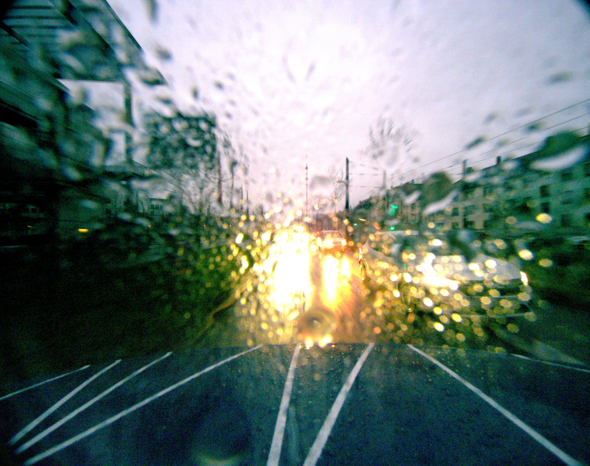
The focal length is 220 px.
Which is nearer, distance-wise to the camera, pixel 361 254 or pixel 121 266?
pixel 361 254

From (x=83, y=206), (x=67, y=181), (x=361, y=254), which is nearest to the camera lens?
(x=361, y=254)

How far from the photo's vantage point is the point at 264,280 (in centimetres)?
781

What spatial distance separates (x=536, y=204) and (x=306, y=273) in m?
43.3

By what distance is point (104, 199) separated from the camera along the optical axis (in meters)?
17.4

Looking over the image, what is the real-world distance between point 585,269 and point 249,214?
1246 inches

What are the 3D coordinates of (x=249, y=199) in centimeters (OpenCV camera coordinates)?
(-696, -517, 3360)

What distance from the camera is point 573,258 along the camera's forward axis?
9904 millimetres

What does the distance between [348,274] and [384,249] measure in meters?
2.43

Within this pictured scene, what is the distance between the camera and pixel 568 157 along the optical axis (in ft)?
94.8

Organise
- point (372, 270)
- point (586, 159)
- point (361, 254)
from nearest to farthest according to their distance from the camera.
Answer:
point (372, 270) → point (361, 254) → point (586, 159)

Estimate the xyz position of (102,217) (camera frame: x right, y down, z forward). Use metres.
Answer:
(-14.87, -1.15, 17.13)

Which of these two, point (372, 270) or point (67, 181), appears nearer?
point (372, 270)

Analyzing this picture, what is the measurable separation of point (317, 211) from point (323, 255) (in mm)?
23919

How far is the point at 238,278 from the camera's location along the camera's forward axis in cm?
692

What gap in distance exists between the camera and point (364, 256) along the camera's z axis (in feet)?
20.1

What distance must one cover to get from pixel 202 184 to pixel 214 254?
446 cm

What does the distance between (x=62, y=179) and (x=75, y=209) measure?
201cm

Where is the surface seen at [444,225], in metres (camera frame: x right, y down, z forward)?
(35.50, -1.88, 50.18)

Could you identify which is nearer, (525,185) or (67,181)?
(67,181)

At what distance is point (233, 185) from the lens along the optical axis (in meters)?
23.2

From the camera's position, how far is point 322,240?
56.3ft

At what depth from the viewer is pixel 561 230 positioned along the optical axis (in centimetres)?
2896
